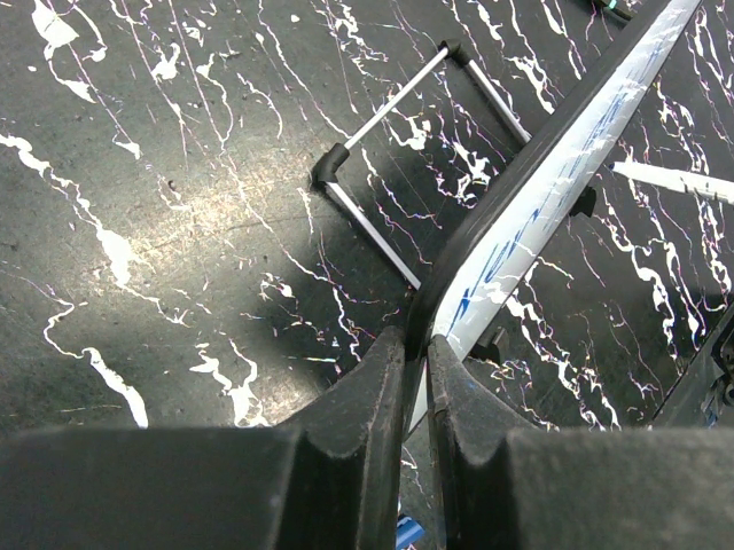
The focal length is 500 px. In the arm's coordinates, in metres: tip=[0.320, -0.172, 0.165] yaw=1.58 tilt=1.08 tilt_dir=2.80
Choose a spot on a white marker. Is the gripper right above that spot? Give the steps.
White marker: at (686, 182)
Where the gripper would land: (274, 335)
Error right in the picture ≈ 0.160 m
Error up in the picture ≈ 0.076 m
Picture right, in the arm's axes = (cos(yaw), sin(yaw)) = (cos(1.58), sin(1.58)) = (-0.009, 1.000)
Picture up, in the arm's axes = (-sin(yaw), cos(yaw)) = (-1.000, -0.009)
Move = error right · picture right + error up · picture up = 0.160 · (-0.009, 1.000) + 0.076 · (-1.000, -0.009) = (-0.077, 0.159) m
New position = tip + move = (0.320, -0.172) + (-0.077, 0.159) = (0.243, -0.013) m
Length of the move = √((-0.077)² + 0.159²) = 0.177 m
Lined up (within 0.02 m)? 0.177 ≥ 0.02, so no
